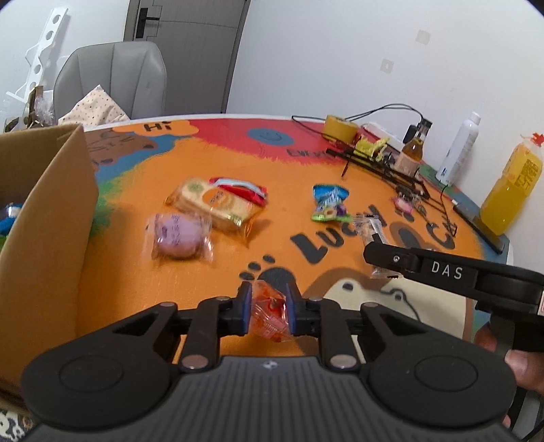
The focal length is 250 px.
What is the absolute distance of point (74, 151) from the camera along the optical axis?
0.142m

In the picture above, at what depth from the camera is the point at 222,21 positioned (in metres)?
1.373

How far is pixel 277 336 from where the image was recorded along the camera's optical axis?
0.447 feet

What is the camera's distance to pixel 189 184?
0.251 metres

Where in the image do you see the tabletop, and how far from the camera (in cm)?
[306,211], 30.5 cm

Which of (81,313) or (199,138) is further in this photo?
(199,138)

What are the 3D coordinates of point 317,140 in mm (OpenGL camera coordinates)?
(105, 189, -521)

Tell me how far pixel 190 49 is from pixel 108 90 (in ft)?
3.358

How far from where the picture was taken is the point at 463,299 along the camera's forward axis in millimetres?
246

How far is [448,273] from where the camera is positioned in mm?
100

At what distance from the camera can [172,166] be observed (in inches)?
12.47

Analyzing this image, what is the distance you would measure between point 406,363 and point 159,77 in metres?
1.014

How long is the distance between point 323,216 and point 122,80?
95.8cm

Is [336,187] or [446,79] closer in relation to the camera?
[336,187]

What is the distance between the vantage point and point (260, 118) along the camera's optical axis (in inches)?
21.58

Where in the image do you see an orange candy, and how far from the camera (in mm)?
[270,315], 136 mm

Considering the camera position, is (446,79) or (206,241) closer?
(206,241)

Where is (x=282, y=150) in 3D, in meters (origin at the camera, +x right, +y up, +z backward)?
(0.024, 0.137, -0.433)

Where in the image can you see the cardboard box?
(44, 218)

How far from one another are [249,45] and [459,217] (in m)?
1.705
